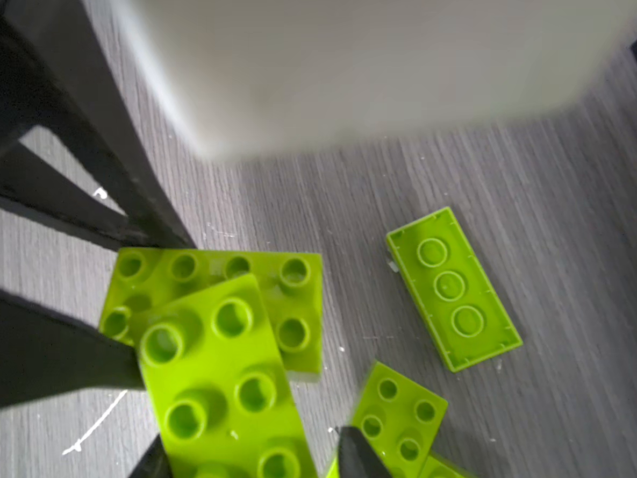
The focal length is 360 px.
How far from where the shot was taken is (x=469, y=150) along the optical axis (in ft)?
0.667

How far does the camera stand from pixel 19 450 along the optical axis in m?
0.182

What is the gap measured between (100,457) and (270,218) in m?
0.153

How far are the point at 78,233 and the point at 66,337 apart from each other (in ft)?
0.180

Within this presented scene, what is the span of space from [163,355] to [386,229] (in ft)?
0.464

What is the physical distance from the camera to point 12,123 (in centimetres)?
6.9

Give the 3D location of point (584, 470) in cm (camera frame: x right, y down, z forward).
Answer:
(11.0, 9.1, 17.3)

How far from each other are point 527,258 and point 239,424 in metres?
0.165

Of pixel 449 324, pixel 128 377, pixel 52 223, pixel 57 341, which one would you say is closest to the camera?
pixel 57 341

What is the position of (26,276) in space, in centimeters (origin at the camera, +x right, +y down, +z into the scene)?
(-18.5, 2.2, 20.3)

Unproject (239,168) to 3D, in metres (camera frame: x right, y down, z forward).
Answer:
(-0.048, -0.039, 0.209)

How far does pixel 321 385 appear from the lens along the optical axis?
18.3 centimetres

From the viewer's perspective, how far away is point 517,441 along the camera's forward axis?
17.6cm

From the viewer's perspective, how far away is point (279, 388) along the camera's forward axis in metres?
0.080

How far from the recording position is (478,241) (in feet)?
0.637

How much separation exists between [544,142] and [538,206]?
0.032 meters

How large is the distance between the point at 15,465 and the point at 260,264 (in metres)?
0.207

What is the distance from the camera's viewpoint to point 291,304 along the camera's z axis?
99 mm

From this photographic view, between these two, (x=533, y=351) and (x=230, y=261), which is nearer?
(x=230, y=261)

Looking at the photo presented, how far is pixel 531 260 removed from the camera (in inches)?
7.52

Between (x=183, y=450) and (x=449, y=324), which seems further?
(x=449, y=324)

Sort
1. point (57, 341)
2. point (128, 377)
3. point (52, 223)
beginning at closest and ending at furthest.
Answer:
1. point (57, 341)
2. point (128, 377)
3. point (52, 223)

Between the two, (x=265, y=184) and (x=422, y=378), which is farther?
(x=265, y=184)
